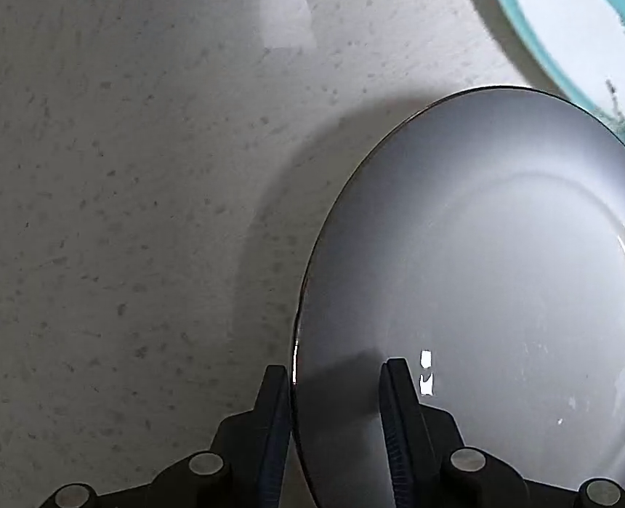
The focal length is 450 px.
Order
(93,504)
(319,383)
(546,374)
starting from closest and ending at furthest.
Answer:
1. (93,504)
2. (319,383)
3. (546,374)

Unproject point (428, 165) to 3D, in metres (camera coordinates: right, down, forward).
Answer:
(0.040, -0.031, 0.150)

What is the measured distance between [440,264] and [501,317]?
35 millimetres

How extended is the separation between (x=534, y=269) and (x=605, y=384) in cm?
7.1

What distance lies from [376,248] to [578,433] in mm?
130

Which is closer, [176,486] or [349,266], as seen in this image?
[176,486]

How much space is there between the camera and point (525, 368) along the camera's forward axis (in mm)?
162

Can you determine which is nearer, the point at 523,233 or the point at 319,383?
the point at 319,383

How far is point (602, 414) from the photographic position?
0.550ft

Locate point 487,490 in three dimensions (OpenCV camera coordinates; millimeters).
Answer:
(30, 41, 66)

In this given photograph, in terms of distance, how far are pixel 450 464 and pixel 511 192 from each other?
124mm

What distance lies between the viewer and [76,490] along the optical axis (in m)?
0.066

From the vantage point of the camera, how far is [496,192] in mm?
163

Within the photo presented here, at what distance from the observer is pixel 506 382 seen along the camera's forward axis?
159 millimetres

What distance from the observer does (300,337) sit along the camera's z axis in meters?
0.125

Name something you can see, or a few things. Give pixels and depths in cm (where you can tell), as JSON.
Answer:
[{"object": "table", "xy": [96, 123]}, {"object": "grey plate", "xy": [496, 306], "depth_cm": 16.1}]

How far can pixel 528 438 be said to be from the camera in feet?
0.520

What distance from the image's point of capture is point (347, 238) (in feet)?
0.450
